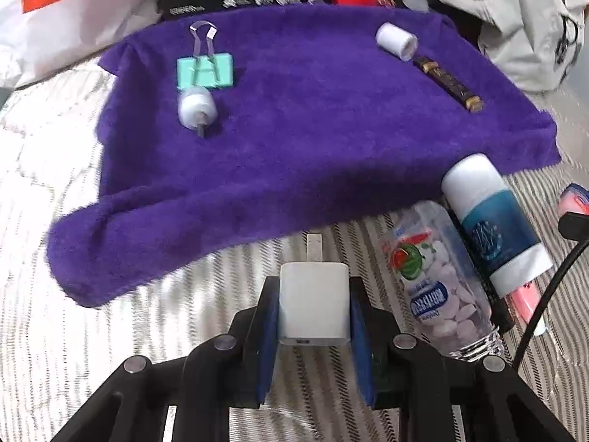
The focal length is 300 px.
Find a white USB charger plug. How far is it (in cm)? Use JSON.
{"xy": [314, 302], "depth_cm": 10.2}
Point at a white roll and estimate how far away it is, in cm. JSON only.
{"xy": [396, 40], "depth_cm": 24.4}
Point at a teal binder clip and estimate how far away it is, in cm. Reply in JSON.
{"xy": [205, 72], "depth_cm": 19.8}
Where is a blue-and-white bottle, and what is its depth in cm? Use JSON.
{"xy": [495, 225], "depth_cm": 13.0}
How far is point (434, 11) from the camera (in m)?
0.311
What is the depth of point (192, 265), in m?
0.140
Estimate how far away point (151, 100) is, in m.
0.185
